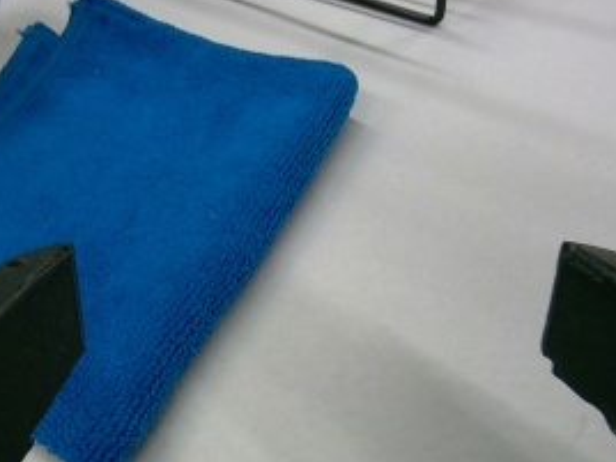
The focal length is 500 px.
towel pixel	(113, 171)
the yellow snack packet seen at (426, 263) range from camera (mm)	yellow snack packet not found
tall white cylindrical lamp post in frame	false
